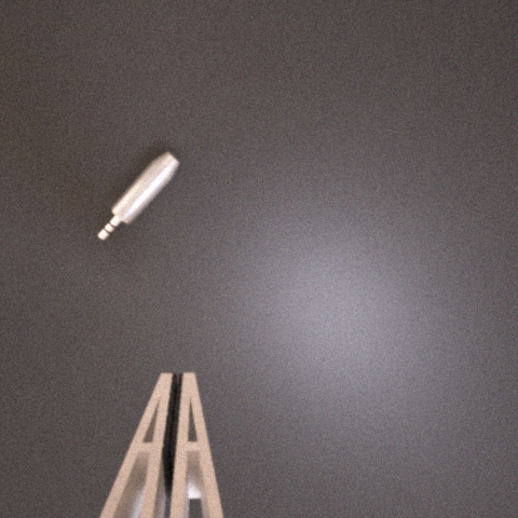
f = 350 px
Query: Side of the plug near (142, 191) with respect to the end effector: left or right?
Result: Left
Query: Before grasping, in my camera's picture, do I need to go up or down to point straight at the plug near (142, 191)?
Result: Up
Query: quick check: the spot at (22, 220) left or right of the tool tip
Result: Left
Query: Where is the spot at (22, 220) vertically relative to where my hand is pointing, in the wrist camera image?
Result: 43 millimetres up
